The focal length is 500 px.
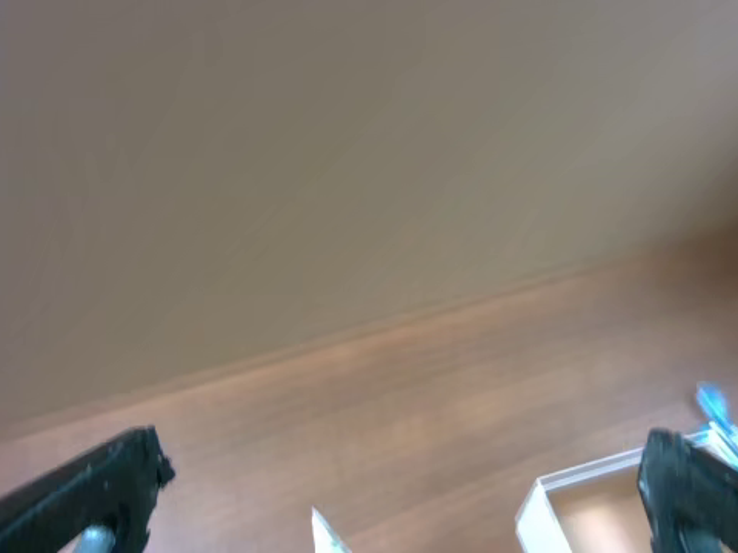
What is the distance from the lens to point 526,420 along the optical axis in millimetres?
582

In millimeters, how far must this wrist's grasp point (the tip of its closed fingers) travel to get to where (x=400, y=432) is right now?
512

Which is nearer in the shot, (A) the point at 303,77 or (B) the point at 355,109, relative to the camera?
(A) the point at 303,77

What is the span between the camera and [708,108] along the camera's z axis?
576 mm

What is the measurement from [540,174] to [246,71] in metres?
0.35

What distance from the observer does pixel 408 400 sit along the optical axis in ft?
2.01

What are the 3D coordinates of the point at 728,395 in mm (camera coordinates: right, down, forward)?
(446, 148, 586)

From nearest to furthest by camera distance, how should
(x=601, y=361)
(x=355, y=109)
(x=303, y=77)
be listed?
(x=303, y=77) < (x=355, y=109) < (x=601, y=361)

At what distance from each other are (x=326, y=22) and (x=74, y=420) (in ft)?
1.78

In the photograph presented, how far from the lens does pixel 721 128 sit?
2.011ft

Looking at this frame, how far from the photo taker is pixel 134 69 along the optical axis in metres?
0.36

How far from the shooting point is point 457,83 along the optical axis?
1.462ft

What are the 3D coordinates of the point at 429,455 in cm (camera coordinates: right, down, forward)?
(6.9, 20.2, 56.0)

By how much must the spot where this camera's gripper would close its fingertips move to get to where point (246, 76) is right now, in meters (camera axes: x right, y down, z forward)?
(-0.098, -0.187, 0.291)

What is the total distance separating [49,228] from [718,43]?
67.9 cm

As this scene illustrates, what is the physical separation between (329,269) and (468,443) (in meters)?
0.26

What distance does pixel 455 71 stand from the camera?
1.432 ft

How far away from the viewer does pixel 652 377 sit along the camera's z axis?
0.61m

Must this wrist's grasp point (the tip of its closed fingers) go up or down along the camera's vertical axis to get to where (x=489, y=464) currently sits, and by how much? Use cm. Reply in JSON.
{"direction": "down", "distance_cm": 17.6}

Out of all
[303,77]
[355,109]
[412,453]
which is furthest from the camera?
[412,453]

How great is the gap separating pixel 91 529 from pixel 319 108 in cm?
38.5

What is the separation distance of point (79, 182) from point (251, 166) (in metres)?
0.13

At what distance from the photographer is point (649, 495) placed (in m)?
0.09

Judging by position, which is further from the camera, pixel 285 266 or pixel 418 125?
pixel 285 266

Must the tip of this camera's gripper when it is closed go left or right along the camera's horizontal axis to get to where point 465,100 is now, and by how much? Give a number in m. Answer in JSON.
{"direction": "right", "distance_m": 0.085}

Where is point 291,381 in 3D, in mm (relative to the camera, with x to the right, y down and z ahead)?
(-98, 134, 643)

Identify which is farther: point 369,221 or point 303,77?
point 369,221
